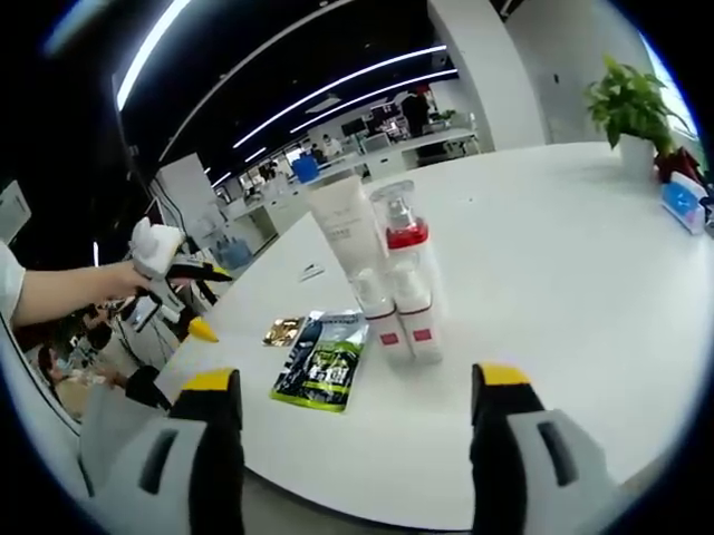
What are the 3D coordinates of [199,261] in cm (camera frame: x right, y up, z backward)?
(-28.1, 0.9, -35.5)

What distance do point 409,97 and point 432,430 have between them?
14.330 ft

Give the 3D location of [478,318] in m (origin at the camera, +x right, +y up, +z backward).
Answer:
(0.138, -0.059, -0.234)

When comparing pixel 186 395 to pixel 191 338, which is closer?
pixel 186 395

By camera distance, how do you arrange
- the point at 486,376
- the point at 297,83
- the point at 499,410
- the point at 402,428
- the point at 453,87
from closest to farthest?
the point at 499,410
the point at 486,376
the point at 402,428
the point at 297,83
the point at 453,87

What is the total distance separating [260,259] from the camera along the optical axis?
0.776 m

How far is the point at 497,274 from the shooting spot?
0.274 meters

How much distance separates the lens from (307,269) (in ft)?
1.751

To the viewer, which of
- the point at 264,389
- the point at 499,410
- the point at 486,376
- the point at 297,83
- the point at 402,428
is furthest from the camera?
the point at 297,83

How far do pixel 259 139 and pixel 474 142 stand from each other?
4776mm

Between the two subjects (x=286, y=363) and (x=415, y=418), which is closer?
(x=415, y=418)

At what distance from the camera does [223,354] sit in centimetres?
37.1

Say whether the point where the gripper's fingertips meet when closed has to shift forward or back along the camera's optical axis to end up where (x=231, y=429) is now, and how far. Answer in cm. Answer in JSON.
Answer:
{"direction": "back", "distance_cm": 6.6}

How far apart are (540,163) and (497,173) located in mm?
196

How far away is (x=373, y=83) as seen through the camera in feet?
13.012

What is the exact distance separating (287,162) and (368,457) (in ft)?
18.501

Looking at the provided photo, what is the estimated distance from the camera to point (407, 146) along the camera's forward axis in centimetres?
232.4

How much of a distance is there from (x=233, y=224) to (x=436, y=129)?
11.463 feet

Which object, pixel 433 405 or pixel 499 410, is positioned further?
pixel 433 405

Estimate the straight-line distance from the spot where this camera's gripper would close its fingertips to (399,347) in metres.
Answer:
0.088

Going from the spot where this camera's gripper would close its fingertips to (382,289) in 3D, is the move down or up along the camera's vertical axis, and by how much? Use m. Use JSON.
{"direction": "up", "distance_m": 0.037}

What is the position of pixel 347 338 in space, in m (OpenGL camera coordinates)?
(-0.010, -0.093, -0.292)

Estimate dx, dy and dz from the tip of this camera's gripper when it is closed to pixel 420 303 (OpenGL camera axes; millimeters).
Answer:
(39, 26, -48)

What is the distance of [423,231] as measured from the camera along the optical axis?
0.191 m

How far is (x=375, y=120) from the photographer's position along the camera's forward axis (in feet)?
13.624

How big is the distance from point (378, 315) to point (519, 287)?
0.191 m

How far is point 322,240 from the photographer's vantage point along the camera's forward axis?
0.665 meters
